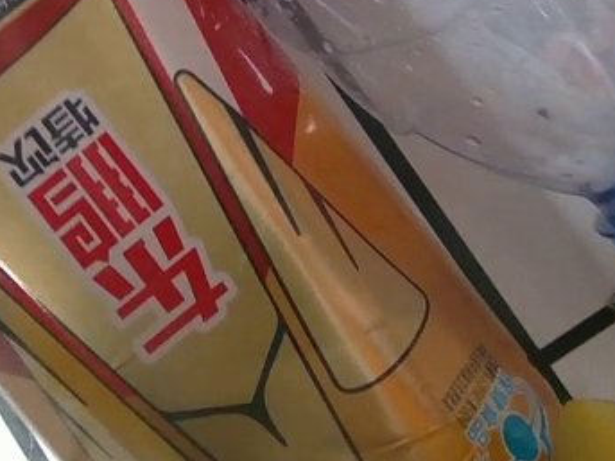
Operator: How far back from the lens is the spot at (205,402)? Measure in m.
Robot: 0.088 metres.
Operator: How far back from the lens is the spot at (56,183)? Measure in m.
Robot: 0.086 metres.
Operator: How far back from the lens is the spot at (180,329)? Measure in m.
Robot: 0.087 metres.
